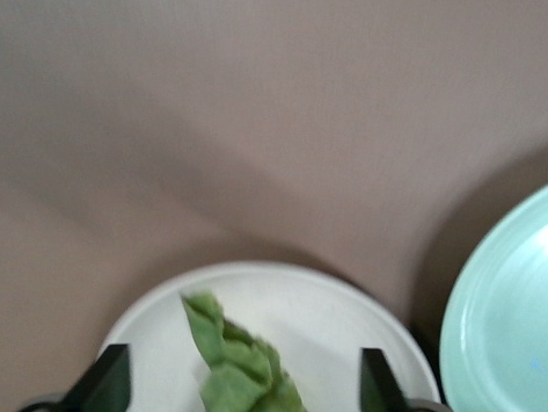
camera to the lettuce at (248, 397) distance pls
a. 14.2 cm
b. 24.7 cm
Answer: b. 24.7 cm
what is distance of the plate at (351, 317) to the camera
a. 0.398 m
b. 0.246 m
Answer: b. 0.246 m
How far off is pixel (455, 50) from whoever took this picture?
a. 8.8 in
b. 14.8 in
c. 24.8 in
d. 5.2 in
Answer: a. 8.8 in
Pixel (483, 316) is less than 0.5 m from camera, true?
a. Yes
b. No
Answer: a. Yes
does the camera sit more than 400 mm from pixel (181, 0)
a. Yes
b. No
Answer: b. No
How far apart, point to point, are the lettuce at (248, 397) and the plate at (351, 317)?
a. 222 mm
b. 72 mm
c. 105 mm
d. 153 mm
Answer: b. 72 mm
